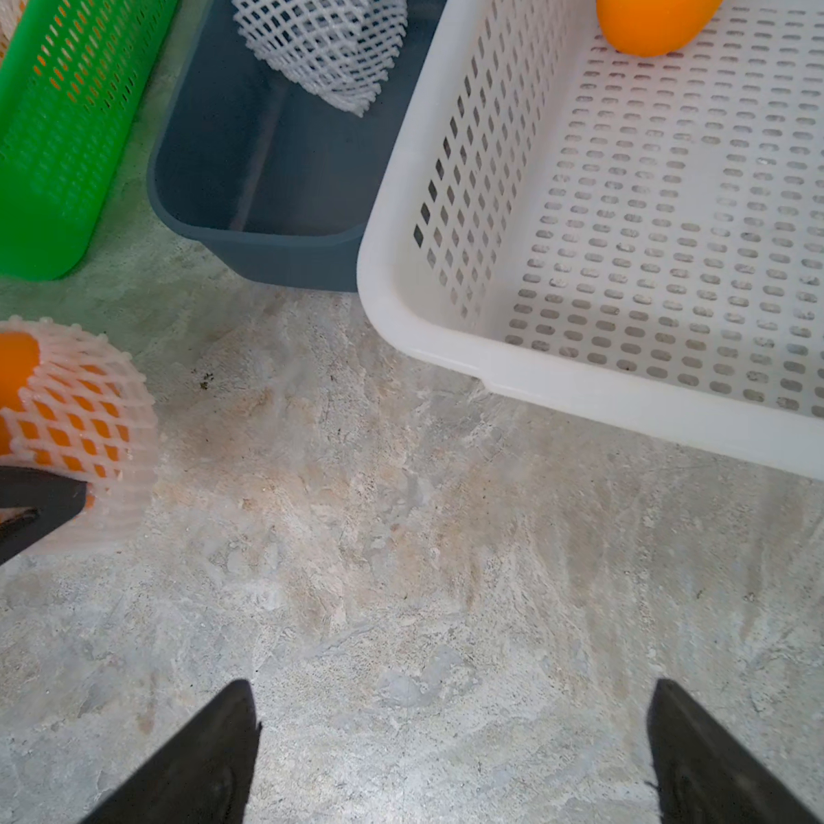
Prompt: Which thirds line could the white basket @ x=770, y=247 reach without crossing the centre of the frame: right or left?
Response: right

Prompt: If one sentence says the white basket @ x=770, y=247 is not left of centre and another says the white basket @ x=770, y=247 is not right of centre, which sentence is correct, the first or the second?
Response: the first

